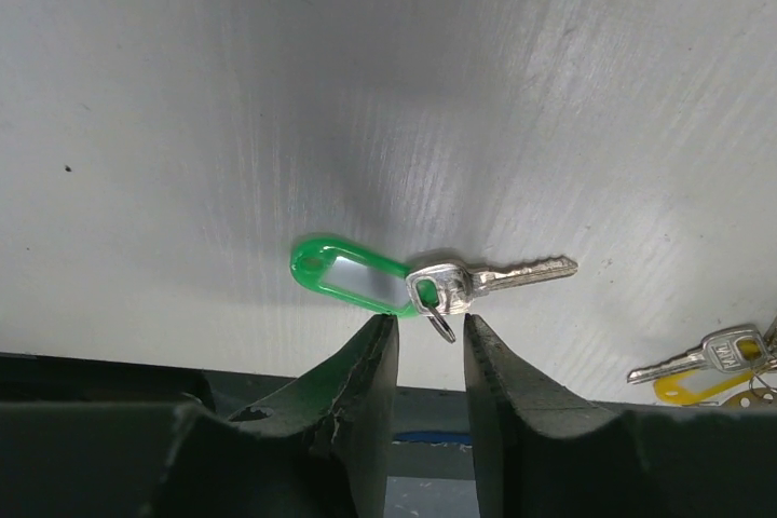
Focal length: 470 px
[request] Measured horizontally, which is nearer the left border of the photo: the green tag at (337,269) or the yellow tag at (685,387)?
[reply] the green tag
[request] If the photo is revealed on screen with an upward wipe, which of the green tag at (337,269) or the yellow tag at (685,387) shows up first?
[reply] the yellow tag
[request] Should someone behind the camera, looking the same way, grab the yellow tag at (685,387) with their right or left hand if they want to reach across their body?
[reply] left
